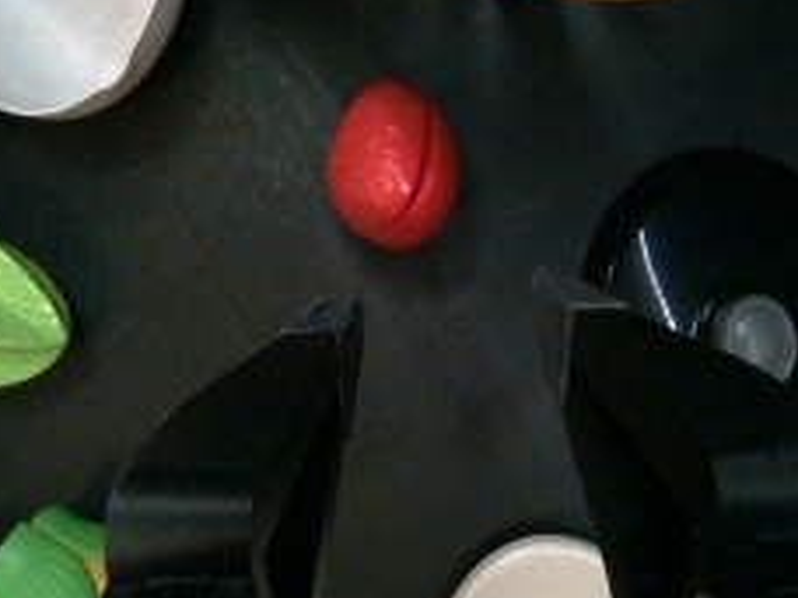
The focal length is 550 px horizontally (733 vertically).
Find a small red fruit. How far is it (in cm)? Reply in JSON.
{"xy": [393, 166], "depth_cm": 20.0}
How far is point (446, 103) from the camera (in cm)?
24.2
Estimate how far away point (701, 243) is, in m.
0.225
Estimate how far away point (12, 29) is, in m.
0.238
